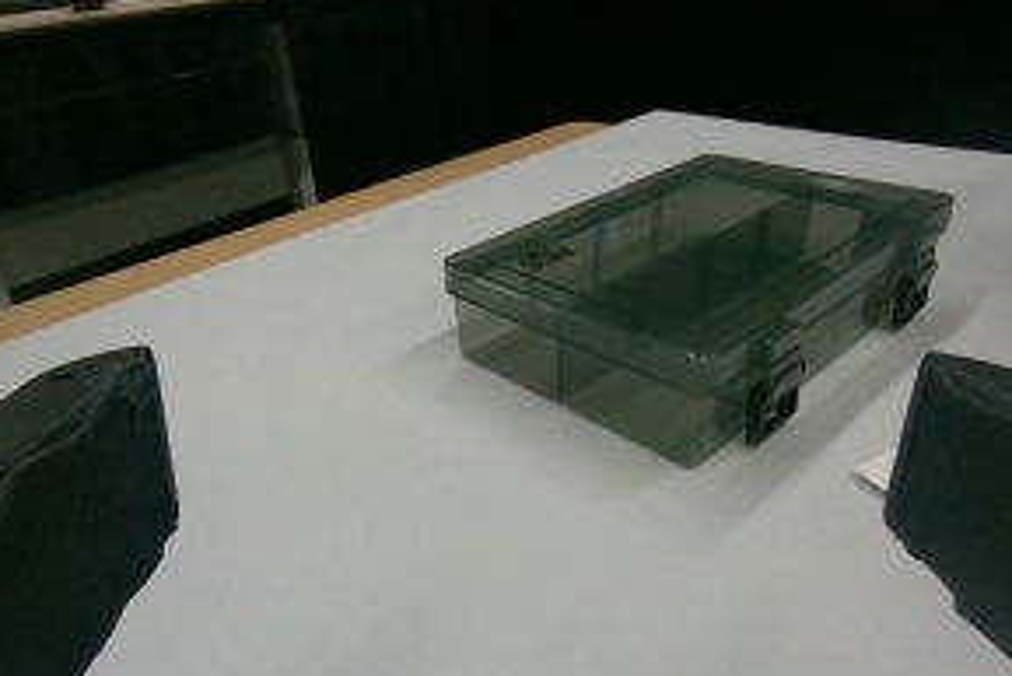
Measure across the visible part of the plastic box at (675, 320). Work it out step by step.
Physical size: about 20.5 cm
Opposite edges: (519, 381), (947, 215)
Size in the image = sqrt((947 - 519)^2 + (381 - 215)^2) = 459 px
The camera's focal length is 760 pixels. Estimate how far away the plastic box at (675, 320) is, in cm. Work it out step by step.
Depth = focal length * physical size / size in the image = 760 * 20.5 / 459 = 33.9 cm
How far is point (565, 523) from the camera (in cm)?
25.0
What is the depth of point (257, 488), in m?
0.276
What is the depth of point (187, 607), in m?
0.229
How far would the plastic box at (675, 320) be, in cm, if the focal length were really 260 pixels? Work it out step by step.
Depth = focal length * physical size / size in the image = 260 * 20.5 / 459 = 11.6 cm
